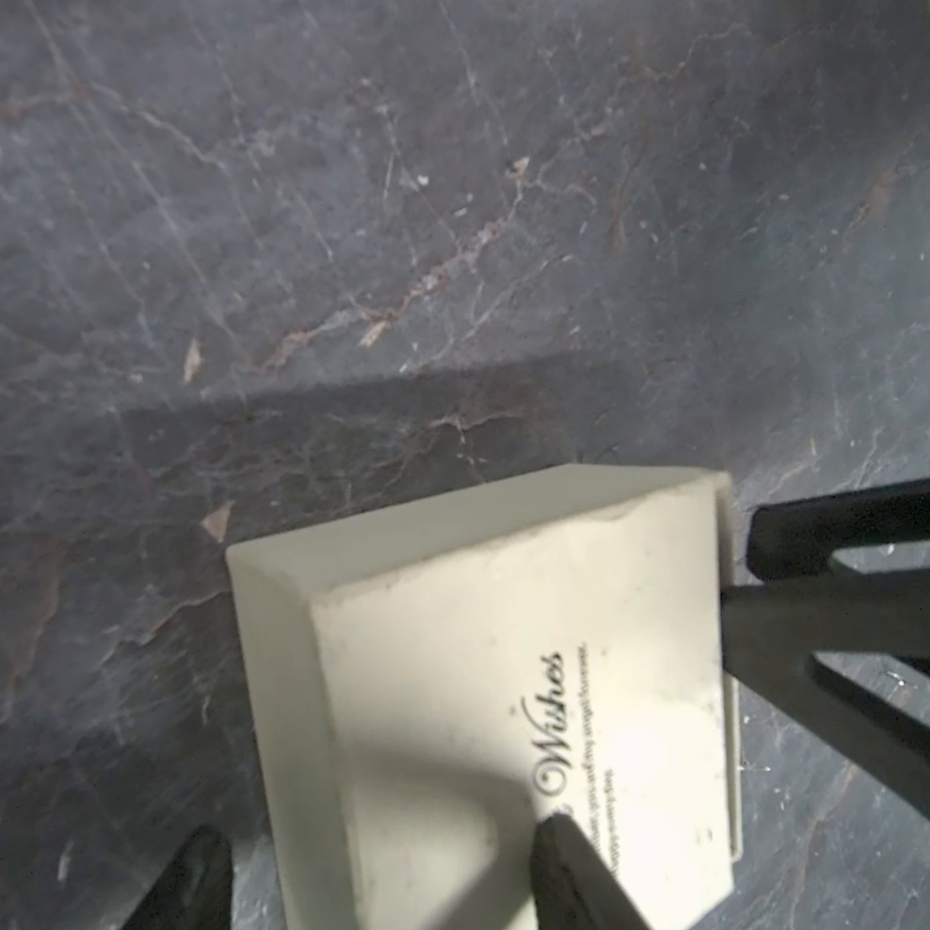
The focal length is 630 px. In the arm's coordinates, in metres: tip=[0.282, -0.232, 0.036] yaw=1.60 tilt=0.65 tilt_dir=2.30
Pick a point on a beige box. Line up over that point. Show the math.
Beige box: at (485, 633)
Where the gripper would land: (376, 863)
Gap right in the picture ~ 0.011 m
Gap up in the picture ~ 0.035 m
Picture right, in the arm's axes = (cos(yaw), sin(yaw)) = (cos(1.60), sin(1.60)) = (-0.029, 1.000)
Picture up, in the arm's axes = (-sin(yaw), cos(yaw)) = (-1.000, -0.029)
Move = gap right * picture right + gap up * picture up = 0.011 * (-0.029, 1.000) + 0.035 * (-1.000, -0.029) = (-0.035, 0.010) m
New position = tip + move = (0.282, -0.232) + (-0.035, 0.010) = (0.247, -0.222) m
Length of the move = sqrt((-0.035)**2 + 0.010**2) = 0.036 m
Lined up before moving (within 0.02 m)? 0.036 >= 0.02, so no
